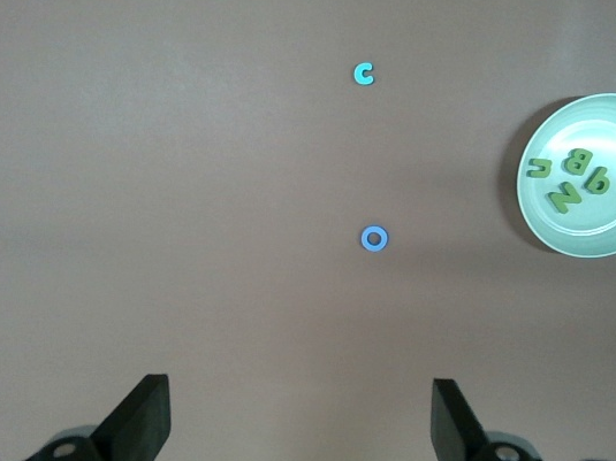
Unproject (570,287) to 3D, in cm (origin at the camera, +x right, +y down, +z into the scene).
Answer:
(34.9, 7.7, 57.4)

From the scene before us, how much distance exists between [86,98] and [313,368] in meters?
0.454

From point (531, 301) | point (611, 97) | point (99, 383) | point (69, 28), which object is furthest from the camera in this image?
point (99, 383)

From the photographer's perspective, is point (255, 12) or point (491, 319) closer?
point (255, 12)

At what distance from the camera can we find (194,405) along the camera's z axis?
63.8 cm

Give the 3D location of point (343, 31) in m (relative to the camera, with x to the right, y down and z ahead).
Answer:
(0.042, -0.235, 0.524)

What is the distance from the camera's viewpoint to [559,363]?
1.956 feet

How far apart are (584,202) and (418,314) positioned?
9.98 inches

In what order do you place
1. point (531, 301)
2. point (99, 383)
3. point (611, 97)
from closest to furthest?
1. point (611, 97)
2. point (531, 301)
3. point (99, 383)

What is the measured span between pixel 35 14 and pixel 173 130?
20.5cm

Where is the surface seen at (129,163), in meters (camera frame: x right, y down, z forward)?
(-0.224, -0.084, 0.571)

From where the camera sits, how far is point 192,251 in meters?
0.590

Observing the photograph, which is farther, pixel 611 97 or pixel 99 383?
pixel 99 383

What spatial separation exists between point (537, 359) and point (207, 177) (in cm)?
50.5

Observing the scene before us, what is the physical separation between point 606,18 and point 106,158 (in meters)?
0.628

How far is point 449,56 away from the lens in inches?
20.60

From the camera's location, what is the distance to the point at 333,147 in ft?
1.815

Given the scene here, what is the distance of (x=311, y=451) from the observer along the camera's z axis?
25.34 inches

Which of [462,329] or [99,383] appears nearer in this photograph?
[462,329]

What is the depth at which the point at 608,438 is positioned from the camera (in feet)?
2.016

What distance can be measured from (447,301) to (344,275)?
0.466ft

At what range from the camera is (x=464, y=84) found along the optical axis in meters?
0.529

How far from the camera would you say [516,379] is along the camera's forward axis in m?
0.604
